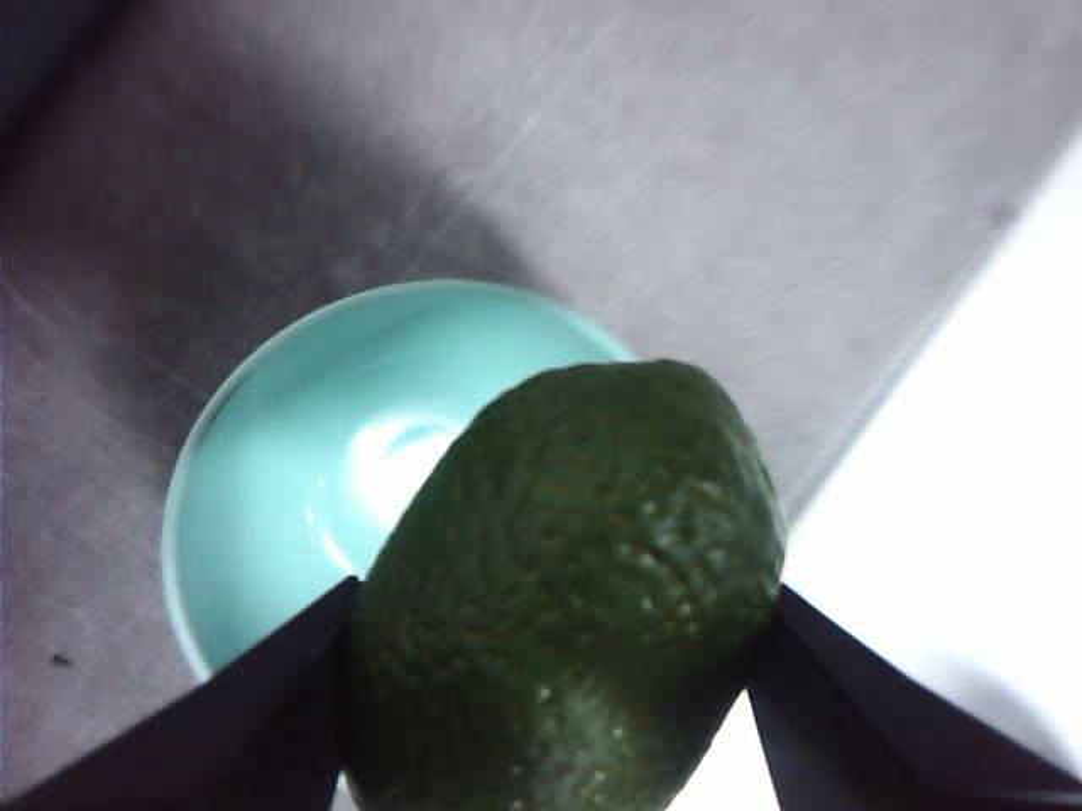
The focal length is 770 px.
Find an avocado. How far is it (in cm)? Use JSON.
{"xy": [565, 604], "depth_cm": 8.3}
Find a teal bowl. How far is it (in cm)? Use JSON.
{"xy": [313, 446], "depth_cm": 20.2}
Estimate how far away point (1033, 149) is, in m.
0.27
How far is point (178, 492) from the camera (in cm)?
16.2
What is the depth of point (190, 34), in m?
0.20
